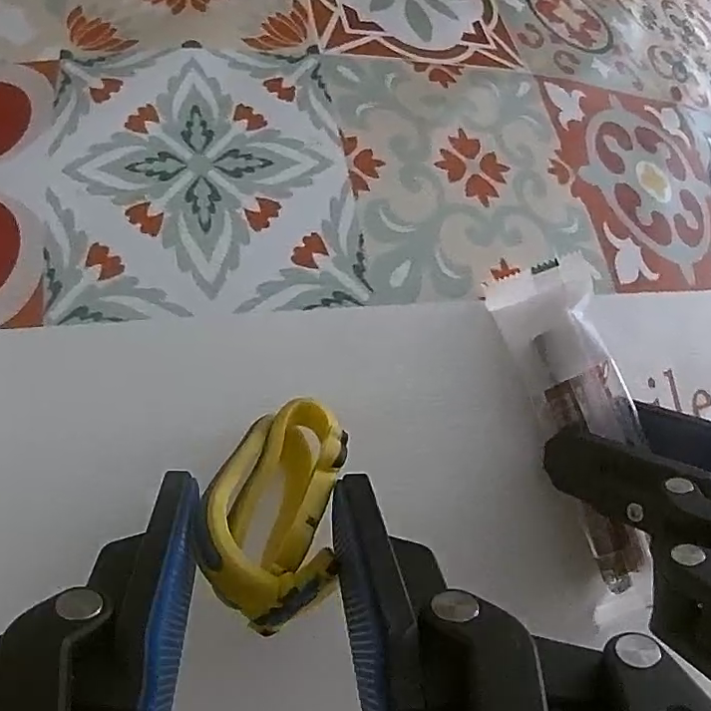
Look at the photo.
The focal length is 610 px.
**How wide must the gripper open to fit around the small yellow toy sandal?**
About 0.023 m.

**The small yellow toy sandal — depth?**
0.126 m from the camera.

